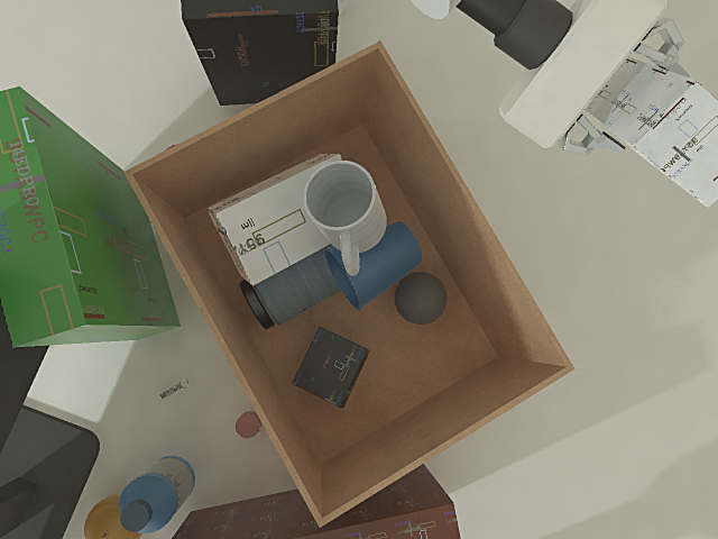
camera range to the cup near (377, 265)	630 millimetres.
camera range to point (389, 374)	764 millimetres.
measured depth of the box near (664, 124)	444 millimetres.
Euclidean distance the cup near (377, 265) to the ball near (421, 298)	106 millimetres.
the ball near (421, 298) range from camera	707 millimetres.
camera range to point (477, 276)	678 millimetres.
depth reading for point (344, 427)	752 millimetres.
